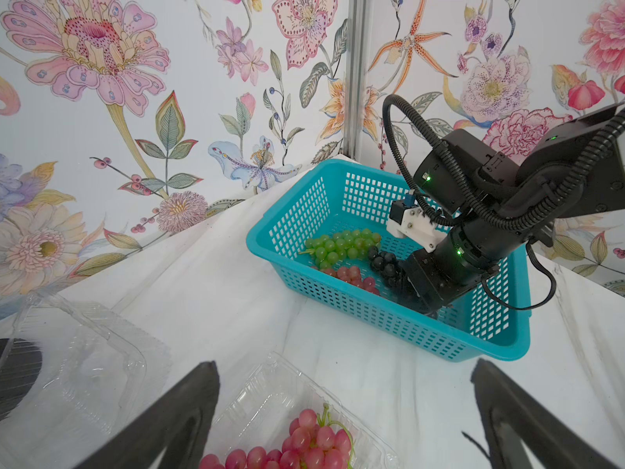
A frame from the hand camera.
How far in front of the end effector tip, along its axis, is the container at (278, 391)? About 137mm.
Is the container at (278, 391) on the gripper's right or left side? Left.
